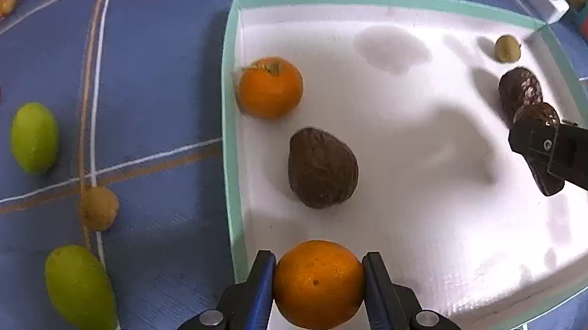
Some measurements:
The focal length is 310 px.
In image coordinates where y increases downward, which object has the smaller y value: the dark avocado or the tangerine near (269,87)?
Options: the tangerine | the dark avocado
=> the tangerine
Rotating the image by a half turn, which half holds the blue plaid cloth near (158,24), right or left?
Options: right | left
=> right
